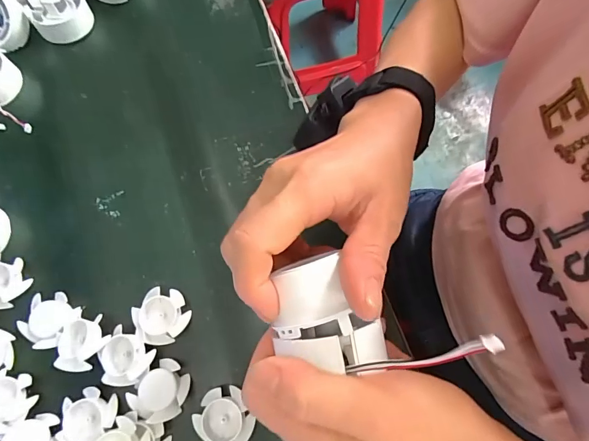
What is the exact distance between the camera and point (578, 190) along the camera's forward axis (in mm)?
201

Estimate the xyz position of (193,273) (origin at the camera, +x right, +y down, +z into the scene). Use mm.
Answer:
(-81, 43, 307)

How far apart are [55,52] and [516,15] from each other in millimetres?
407

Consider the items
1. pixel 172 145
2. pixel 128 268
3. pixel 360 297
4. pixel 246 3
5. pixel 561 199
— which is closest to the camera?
pixel 360 297

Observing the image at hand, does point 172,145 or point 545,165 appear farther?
point 172,145

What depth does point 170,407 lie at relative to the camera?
0.268m

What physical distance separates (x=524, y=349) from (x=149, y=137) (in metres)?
0.394

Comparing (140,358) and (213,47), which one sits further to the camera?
(213,47)

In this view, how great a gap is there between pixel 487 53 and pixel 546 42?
5.8 cm

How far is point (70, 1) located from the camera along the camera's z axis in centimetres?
37.6

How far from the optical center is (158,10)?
395 mm

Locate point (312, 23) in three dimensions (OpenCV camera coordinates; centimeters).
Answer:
(6.1, -64.8, 125.8)

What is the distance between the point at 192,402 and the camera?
0.276 metres

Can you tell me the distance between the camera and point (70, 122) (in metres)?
0.362

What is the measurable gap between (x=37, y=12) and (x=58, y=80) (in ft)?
0.214

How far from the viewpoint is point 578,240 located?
0.671 feet

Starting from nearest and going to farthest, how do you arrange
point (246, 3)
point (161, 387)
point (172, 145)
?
point (161, 387), point (172, 145), point (246, 3)

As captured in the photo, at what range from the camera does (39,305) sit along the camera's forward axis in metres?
0.293

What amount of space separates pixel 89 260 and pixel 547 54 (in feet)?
1.173

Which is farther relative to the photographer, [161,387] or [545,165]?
[161,387]

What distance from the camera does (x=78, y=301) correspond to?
0.995 ft

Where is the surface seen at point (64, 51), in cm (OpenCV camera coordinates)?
(-22.8, -16.8, 38.0)

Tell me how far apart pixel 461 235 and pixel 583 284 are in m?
0.202
